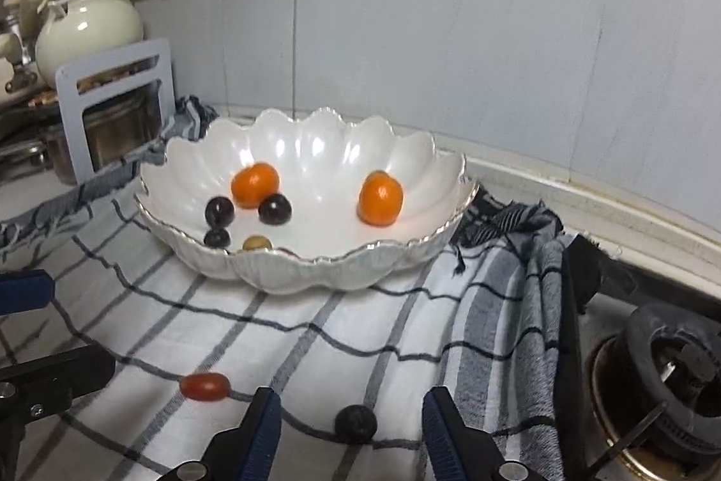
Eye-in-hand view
- Estimate the distance that separates the dark blueberry @ (x=356, y=421) and the checked cloth @ (x=142, y=337). I need it in metres. Leave out the unit.
= 0.157
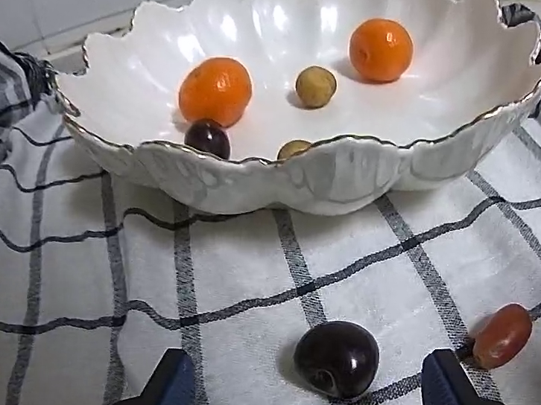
- Estimate the distance that separates the red grape tomato @ (x=501, y=335) and the small tan fruit @ (x=315, y=88). I need it in metres. Leave out the unit.
= 0.188
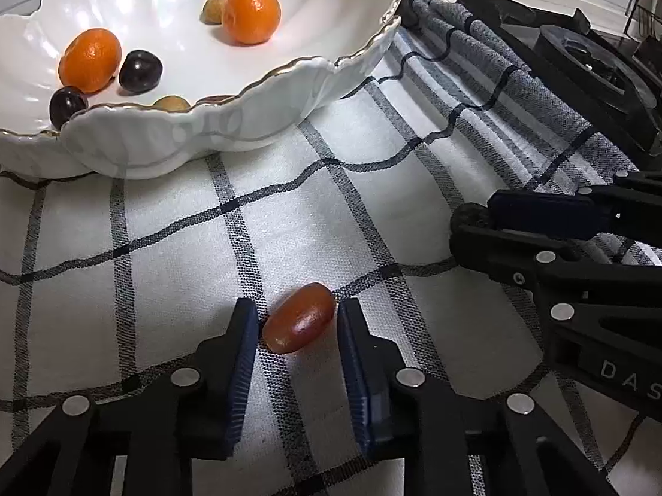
- Estimate the distance that separates the red oval fruit @ (x=299, y=326) and the checked cloth @ (x=181, y=239). I need it in metres. Leave out the unit.
= 0.066
